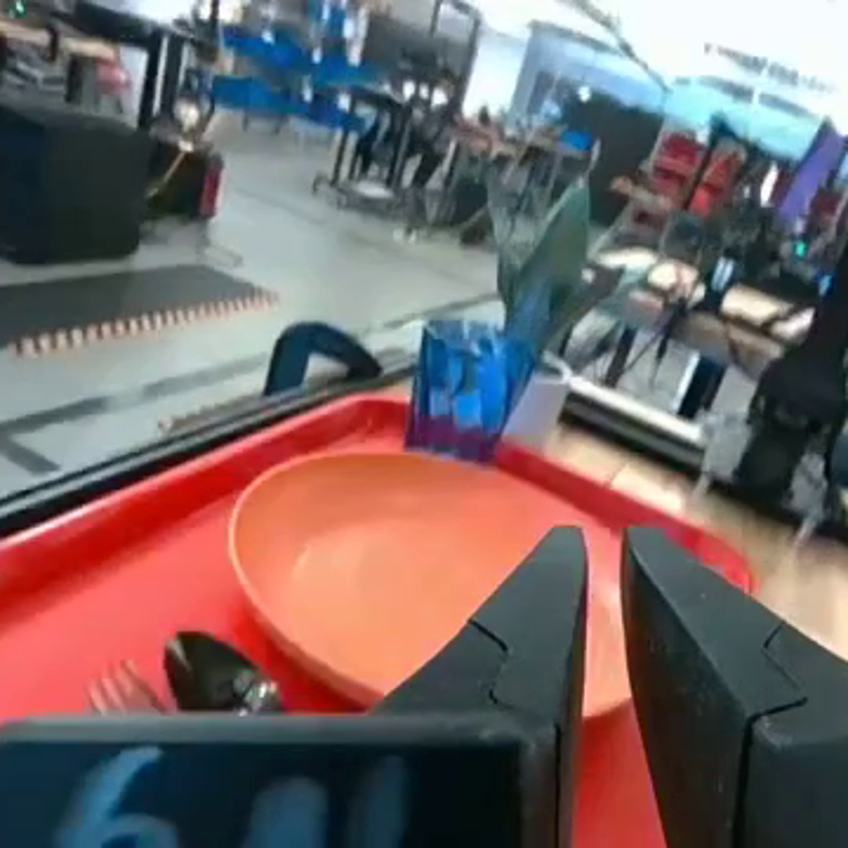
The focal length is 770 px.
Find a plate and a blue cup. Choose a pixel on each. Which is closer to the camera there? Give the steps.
Plate: pixel (380, 538), depth ≈ 47.6 cm
Blue cup: pixel (474, 373), depth ≈ 54.5 cm
Depths: 47.6 < 54.5
Closer: plate
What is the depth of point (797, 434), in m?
0.755
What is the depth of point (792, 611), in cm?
59.2
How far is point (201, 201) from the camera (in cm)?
446.8
